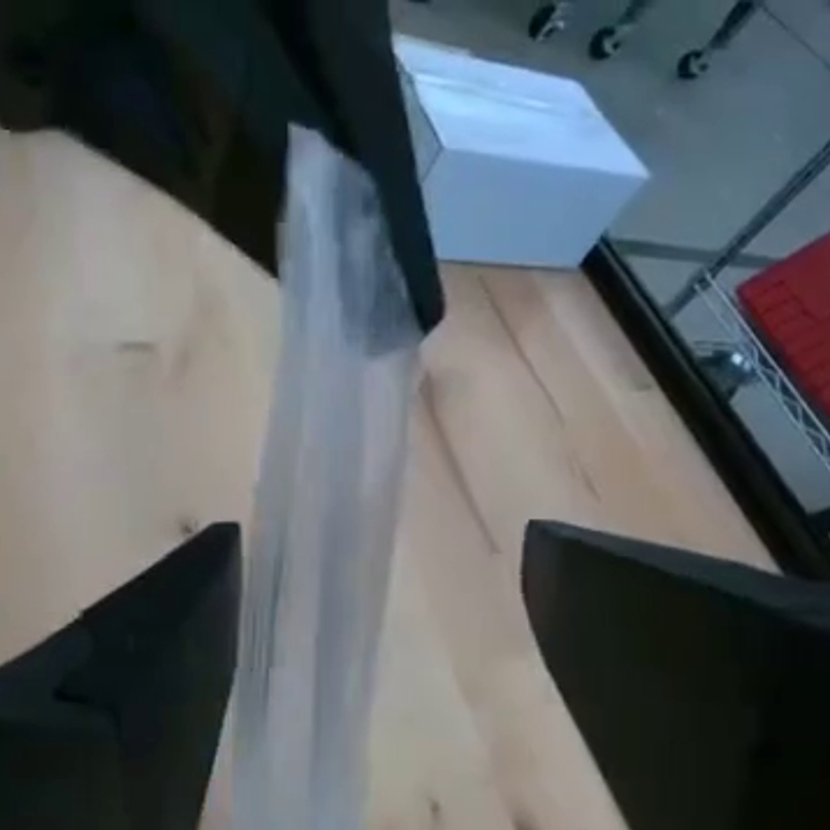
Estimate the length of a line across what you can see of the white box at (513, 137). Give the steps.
True span: about 12.8 cm
Edges: (480, 260), (531, 71)
Span in pixels = sqrt((531 - 480)^2 + (260 - 71)^2) = 196 px
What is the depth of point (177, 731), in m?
0.07
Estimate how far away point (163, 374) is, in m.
0.34
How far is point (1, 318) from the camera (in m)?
0.32
